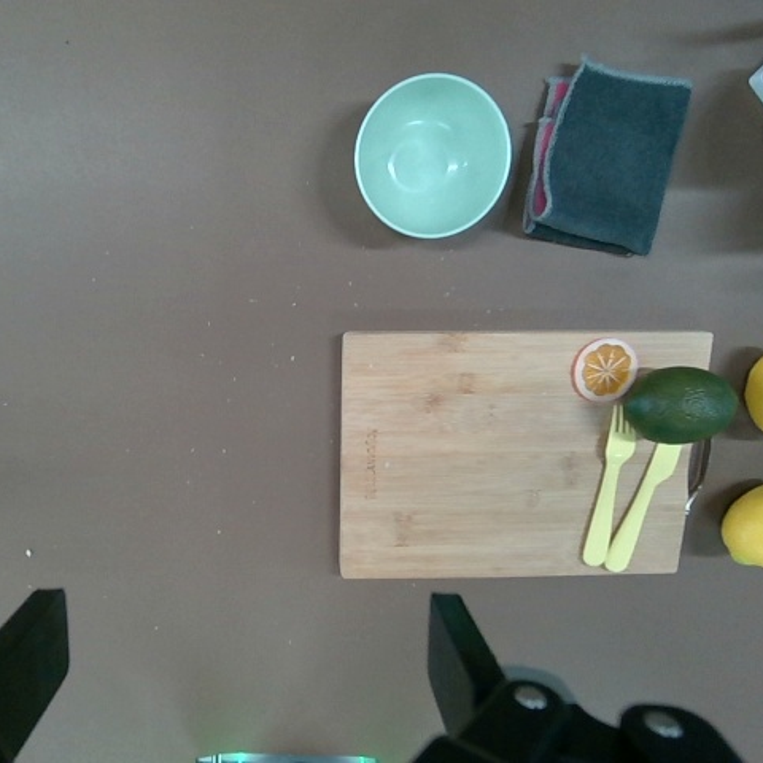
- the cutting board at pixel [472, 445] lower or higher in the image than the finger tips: higher
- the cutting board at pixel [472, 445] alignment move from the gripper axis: right 17.8 centimeters, down 4.3 centimeters
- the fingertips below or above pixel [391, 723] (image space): above
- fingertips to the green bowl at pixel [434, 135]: 44.3 centimeters
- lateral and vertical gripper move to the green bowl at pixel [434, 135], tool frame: right 12.8 centimeters, up 22.2 centimeters
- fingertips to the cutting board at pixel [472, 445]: 43.7 centimeters
